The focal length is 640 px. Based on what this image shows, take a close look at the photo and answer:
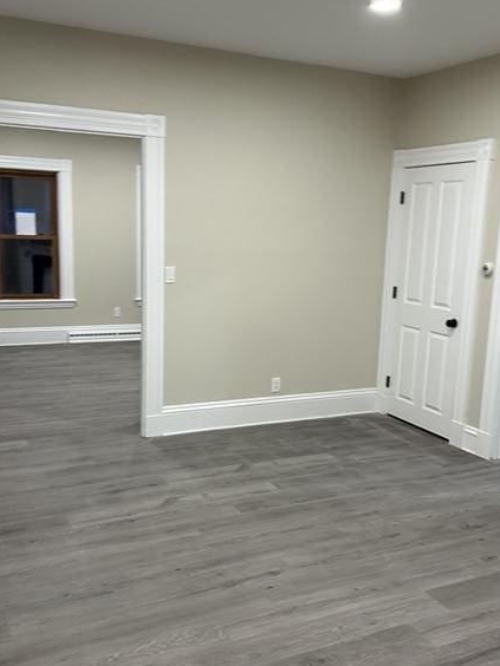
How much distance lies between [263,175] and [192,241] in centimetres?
77

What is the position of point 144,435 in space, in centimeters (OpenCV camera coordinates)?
(-79, 77, 482)

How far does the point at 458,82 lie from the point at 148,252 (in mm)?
2571

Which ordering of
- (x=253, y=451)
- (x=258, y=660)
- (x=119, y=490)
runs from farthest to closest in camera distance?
(x=253, y=451) > (x=119, y=490) > (x=258, y=660)

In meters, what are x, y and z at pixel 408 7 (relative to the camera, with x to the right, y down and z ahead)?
(0.85, -1.76, 3.56)

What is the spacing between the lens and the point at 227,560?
304cm

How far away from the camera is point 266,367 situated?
5.18m

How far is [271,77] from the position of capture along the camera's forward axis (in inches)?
191

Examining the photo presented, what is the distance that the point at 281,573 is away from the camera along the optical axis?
116 inches

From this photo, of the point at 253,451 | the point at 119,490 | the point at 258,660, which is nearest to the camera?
the point at 258,660

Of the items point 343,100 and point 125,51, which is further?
point 343,100

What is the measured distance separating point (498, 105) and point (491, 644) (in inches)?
136

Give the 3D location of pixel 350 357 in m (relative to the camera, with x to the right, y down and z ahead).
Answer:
(0.86, 0.21, 5.53)

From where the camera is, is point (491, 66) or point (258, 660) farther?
point (491, 66)

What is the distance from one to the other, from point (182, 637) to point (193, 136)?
3.41m

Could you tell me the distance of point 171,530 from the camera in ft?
10.9

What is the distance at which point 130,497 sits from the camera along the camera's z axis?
12.3ft

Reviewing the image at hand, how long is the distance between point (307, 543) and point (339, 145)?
3.25m

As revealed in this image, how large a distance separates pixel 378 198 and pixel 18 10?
300 centimetres

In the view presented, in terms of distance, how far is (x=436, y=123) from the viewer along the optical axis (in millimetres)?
4992

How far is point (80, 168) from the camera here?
27.4ft

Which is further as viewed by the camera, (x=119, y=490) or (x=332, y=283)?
(x=332, y=283)

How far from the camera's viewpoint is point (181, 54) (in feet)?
14.9
